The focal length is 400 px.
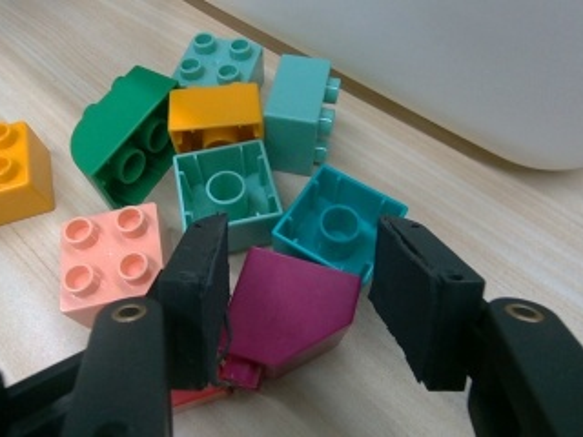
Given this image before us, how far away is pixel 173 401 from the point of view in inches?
4.36

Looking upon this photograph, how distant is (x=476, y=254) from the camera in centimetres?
14.5

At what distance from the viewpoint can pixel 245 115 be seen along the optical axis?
0.434ft

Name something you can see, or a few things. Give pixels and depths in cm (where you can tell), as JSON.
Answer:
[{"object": "pink block", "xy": [112, 259], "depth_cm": 11.9}, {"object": "teal block", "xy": [330, 224]}, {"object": "magenta block", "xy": [288, 308], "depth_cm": 9.5}, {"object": "mint block", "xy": [228, 192]}, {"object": "red block", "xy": [234, 376], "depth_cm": 9.0}, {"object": "green block", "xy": [124, 137], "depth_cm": 12.7}]

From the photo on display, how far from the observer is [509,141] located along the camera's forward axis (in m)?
0.146

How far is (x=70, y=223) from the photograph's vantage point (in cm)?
12.0

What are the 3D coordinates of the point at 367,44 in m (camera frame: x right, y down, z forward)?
(0.028, -0.066, 0.152)

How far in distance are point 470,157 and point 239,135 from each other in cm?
9.5

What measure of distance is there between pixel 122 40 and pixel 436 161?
16.3 centimetres

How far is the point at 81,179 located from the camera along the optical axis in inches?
6.11

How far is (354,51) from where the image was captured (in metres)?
0.158

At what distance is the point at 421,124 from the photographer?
0.173 m

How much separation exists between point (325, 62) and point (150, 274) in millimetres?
96

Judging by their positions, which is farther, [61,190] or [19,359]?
[61,190]

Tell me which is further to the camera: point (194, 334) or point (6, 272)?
point (6, 272)

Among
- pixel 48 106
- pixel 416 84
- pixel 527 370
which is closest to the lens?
pixel 527 370

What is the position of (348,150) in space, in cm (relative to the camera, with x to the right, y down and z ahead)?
(2.3, -2.8, 16.5)

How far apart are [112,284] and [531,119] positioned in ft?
0.472
